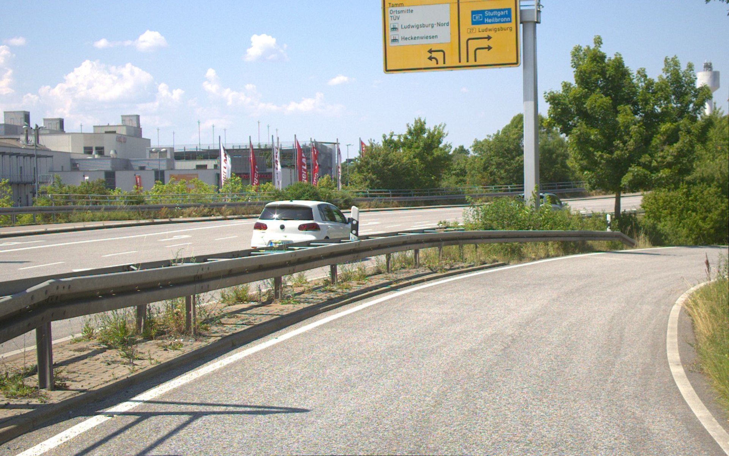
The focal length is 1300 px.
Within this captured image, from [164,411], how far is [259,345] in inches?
173

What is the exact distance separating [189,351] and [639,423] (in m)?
4.69

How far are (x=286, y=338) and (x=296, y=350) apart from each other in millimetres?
1118

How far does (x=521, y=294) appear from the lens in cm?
2204

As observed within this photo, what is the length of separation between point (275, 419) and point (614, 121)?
1627 inches

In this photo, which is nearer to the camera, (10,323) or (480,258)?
(10,323)

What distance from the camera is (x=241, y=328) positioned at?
48.3 ft

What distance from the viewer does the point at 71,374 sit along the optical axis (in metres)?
10.4

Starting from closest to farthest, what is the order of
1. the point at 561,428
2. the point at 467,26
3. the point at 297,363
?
1. the point at 561,428
2. the point at 297,363
3. the point at 467,26

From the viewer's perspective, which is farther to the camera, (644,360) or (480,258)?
(480,258)

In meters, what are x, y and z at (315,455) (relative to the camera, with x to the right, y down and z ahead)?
(-0.28, 1.39, 7.87)

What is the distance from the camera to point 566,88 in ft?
163

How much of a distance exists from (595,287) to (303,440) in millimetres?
16752

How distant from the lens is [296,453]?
799cm

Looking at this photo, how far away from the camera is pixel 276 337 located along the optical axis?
1452cm

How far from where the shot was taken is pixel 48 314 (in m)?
9.20

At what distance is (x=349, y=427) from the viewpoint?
29.3 ft

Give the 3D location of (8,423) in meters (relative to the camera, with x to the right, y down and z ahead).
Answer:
(-2.29, 1.29, 8.45)

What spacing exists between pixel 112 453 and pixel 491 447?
2.41 metres

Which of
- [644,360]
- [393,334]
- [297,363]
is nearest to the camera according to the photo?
[297,363]

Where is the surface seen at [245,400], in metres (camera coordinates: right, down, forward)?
(-0.89, 1.35, 9.97)

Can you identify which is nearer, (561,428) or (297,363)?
(561,428)

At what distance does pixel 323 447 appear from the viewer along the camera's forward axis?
27.0 feet
